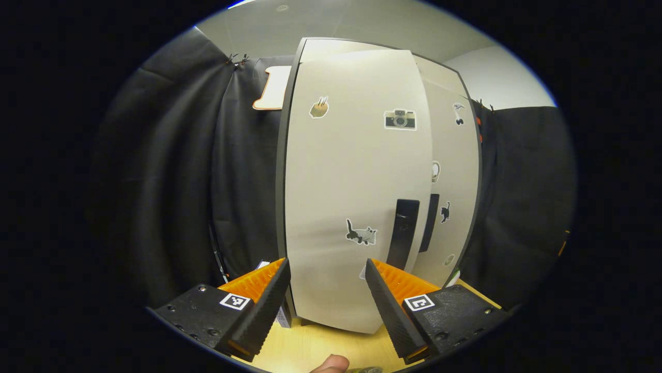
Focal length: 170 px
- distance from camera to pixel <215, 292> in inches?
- Roughly 2.4 inches.
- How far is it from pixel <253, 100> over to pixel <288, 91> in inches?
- Roughly 19.0 inches.
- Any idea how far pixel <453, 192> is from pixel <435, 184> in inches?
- Roughly 2.7 inches.
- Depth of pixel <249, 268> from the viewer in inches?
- Roughly 27.2 inches.
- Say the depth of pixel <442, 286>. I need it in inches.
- Roughly 13.6 inches.
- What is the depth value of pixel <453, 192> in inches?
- Roughly 11.7 inches.
